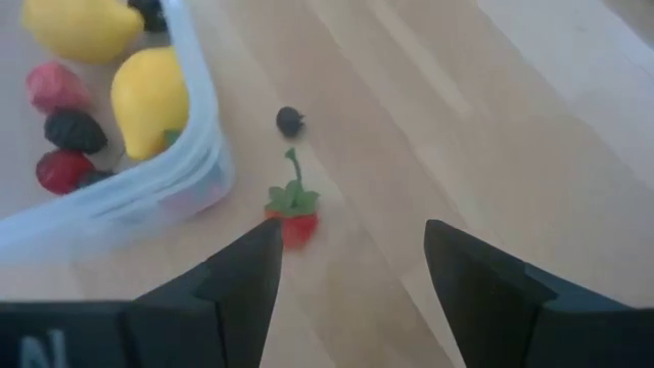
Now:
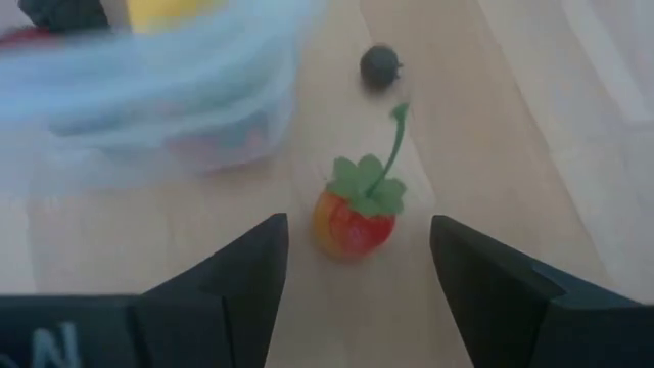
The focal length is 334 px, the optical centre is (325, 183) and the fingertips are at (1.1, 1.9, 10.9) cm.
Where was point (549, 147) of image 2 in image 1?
[411, 144]
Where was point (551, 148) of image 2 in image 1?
[413, 144]
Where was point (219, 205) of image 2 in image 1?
[199, 237]
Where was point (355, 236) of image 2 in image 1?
[292, 233]
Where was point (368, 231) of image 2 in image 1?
[297, 228]
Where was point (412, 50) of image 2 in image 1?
[310, 102]
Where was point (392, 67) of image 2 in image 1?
[297, 119]
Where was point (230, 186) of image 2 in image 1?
[203, 223]
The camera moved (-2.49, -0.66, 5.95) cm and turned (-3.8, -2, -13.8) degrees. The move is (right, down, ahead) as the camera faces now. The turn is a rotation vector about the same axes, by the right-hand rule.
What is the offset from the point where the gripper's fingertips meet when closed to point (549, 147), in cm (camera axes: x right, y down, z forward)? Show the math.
Same point in image 1: (411, 144)
Lens distortion: small
With the camera's turn undone = (411, 144) rotated by (3.8, 2, 13.8) degrees = (434, 145)
Shift in x = 434 - 549 = -115 px
Pixels from centre = 434 - 325 = 109 px
Depth = (focal length * move right - pixels from centre * move ahead) / shift = (334 * (-2.49) - 109 * 5.95) / (-115) = (-831.66 - 648.55) / (-115) = -1480.21 / (-115) = 12.9 cm
Right of the camera = (x - centre x) * depth / focal length = (549 - 325) * 12.9 / 334 = 8.7 cm
Down from the camera = (y - centre y) * depth / focal length = (147 - 183) * 12.9 / 334 = -1.4 cm
From the fingertips = (right, down, depth) - fingertips = (8.7, -1.4, 12.9) - (1.1, 1.9, 10.9) = (7.6, -3.3, 2.0) cm
Would the fingertips close on that exact spot? no
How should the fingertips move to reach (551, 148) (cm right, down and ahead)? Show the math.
Same point in image 1: (413, 144)
Lens distortion: small
With the camera's turn undone = (413, 144) rotated by (3.8, 2, 13.8) degrees = (436, 145)
Shift in x = 436 - 551 = -115 px
Pixels from centre = 436 - 325 = 111 px
Depth = (focal length * move right - pixels from centre * move ahead) / shift = (334 * (-2.49) - 111 * 5.95) / (-115) = (-831.66 - 660.45) / (-115) = -1492.11 / (-115) = 13.0 cm
Right of the camera = (x - centre x) * depth / focal length = (551 - 325) * 13.0 / 334 = 8.8 cm
Down from the camera = (y - centre y) * depth / focal length = (148 - 183) * 13.0 / 334 = -1.4 cm
From the fingertips = (right, down, depth) - fingertips = (8.8, -1.4, 13.0) - (1.1, 1.9, 10.9) = (7.7, -3.3, 2.1) cm
Would the fingertips close on that exact spot? no
